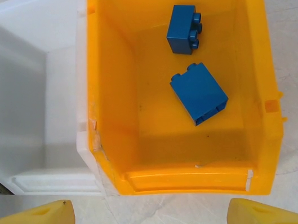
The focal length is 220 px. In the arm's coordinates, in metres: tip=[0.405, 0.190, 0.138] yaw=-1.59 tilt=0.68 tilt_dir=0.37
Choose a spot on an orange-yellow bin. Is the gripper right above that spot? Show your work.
Orange-yellow bin: pixel (262, 105)
Where the gripper would land: (182, 189)
Gap right in the image ≈ 0.055 m
Gap up in the image ≈ 0.052 m
Image right, in the arm's axes = (cos(yaw), sin(yaw)) = (cos(-1.59), sin(-1.59)) = (-0.019, -1.000)
Image up, in the arm's axes = (-sin(yaw), cos(yaw)) = (1.000, -0.019)
Move = gap right · image right + gap up · image up = 0.055 · (-0.019, -1.000) + 0.052 · (1.000, -0.019) = (0.051, -0.056) m
Target = tip + move = (0.405, 0.190) + (0.051, -0.056) = (0.456, 0.134) m
Distance to move = √(0.051² + (-0.056)²) = 0.076 m
Lined up (within 0.02 m)? 0.076 ≥ 0.02, so no
